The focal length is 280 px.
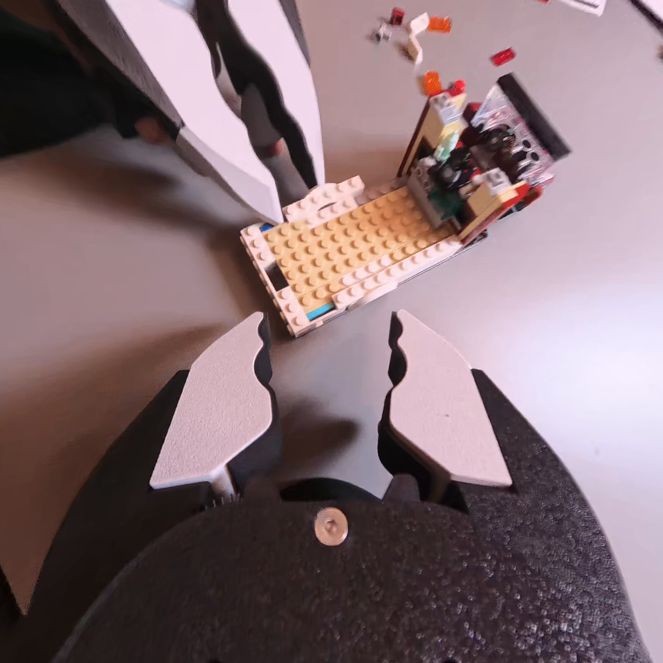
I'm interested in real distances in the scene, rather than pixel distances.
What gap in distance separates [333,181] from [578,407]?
20.7cm

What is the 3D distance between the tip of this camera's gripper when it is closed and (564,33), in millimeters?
303

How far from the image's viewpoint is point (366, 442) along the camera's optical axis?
0.155 m

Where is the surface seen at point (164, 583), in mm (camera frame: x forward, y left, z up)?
(43, 26, -39)

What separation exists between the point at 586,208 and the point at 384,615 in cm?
26.1

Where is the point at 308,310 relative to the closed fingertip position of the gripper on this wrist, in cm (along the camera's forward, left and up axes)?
(0.2, 1.1, 0.2)

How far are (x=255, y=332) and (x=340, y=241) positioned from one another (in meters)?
0.076

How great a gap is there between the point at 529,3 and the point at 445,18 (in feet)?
0.264

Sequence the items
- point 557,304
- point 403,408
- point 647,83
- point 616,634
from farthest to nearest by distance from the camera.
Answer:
point 647,83, point 557,304, point 403,408, point 616,634

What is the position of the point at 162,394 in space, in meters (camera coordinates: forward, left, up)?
(0.081, 0.050, -0.019)

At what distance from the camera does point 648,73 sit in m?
0.219

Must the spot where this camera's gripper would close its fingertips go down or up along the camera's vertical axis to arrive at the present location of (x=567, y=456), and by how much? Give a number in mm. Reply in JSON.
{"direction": "down", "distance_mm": 81}

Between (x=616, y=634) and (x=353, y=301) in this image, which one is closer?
(x=616, y=634)

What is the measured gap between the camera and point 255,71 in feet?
0.432

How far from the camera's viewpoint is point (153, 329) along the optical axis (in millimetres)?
157

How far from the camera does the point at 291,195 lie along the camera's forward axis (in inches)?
7.05

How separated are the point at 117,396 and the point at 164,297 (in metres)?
0.058

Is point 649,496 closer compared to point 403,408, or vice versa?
point 403,408

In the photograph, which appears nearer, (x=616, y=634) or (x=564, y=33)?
(x=616, y=634)

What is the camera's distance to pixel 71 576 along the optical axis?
4.7cm

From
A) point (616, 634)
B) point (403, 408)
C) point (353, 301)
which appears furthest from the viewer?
point (353, 301)

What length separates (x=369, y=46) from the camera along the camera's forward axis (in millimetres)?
205

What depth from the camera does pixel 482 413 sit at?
7.6 cm

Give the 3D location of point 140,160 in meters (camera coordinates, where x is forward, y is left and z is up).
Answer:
(0.175, 0.120, 0.108)

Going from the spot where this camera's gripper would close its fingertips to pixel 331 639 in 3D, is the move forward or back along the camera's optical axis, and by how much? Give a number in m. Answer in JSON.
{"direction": "back", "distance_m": 0.106}

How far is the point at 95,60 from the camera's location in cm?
9.8
